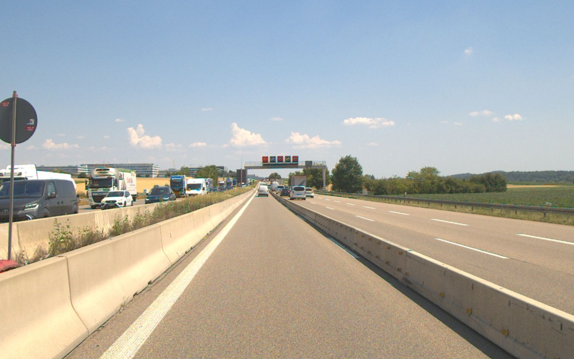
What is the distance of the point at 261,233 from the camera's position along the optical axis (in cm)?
2168

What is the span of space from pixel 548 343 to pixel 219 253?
10.2 meters

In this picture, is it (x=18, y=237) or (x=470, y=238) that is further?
(x=470, y=238)

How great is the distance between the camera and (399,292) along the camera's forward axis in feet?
31.2

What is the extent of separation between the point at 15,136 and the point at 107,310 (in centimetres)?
466

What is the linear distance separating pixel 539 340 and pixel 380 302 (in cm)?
322

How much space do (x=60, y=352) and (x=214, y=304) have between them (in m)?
3.10

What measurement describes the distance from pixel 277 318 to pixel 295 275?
12.7ft

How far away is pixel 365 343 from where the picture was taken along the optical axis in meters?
6.34

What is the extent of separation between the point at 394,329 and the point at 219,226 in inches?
727

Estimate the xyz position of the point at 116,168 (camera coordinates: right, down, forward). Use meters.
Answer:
(-16.58, -1.03, 61.50)

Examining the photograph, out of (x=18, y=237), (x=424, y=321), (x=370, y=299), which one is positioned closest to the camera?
(x=424, y=321)

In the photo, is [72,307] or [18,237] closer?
[72,307]

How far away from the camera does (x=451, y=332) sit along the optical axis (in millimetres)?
6951

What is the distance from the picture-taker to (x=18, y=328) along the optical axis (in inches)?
193

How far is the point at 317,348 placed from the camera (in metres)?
6.06

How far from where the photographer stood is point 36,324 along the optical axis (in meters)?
5.32

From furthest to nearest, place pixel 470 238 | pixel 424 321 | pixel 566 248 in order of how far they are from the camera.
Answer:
1. pixel 470 238
2. pixel 566 248
3. pixel 424 321

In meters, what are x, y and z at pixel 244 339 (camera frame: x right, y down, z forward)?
(-0.43, 1.55, 6.45)

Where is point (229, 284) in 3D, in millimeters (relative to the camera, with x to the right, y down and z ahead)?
(-911, 1598, 10062)

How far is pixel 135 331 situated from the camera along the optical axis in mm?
6736

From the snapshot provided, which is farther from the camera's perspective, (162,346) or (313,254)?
(313,254)

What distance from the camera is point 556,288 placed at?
10187 millimetres
